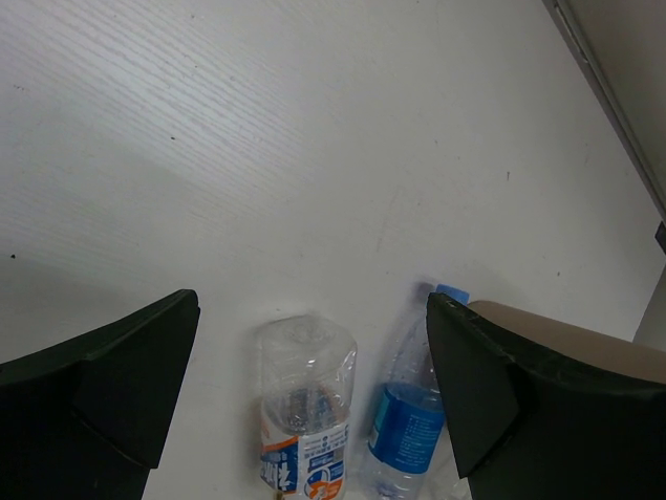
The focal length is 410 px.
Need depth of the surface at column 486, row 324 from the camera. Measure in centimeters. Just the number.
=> 10.9
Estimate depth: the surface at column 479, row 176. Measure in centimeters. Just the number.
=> 44.1
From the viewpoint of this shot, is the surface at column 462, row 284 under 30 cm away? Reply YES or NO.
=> NO
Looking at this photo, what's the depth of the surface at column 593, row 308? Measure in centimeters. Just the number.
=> 67.5
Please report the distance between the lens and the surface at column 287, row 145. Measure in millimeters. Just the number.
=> 310
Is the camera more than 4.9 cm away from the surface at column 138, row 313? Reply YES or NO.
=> YES
